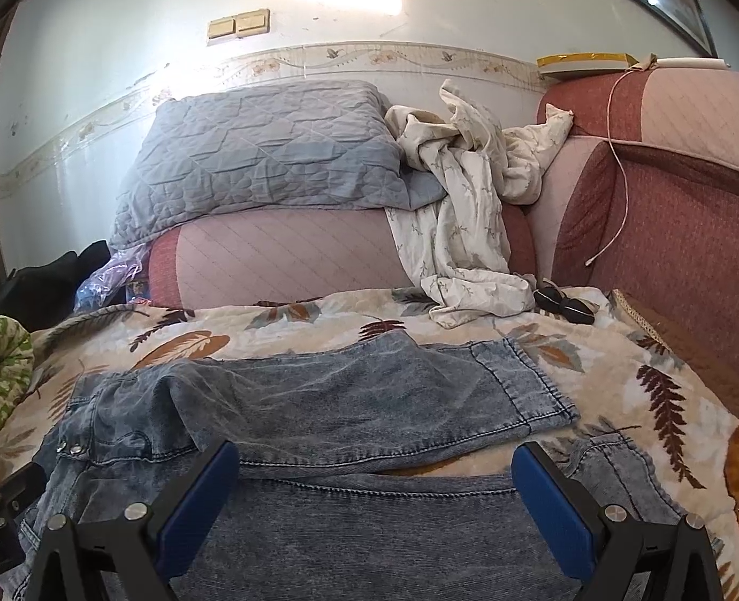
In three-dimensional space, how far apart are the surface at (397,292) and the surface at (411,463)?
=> ~353 millimeters
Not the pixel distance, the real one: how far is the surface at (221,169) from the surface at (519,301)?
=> ~551 millimeters
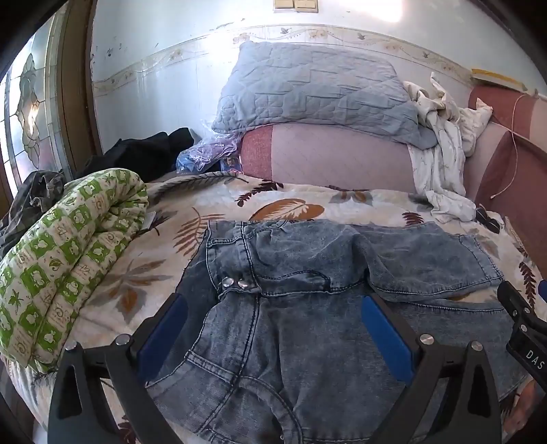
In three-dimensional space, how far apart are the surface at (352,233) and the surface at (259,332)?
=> ~165 millimeters
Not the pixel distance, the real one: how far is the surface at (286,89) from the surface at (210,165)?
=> ~312 millimeters
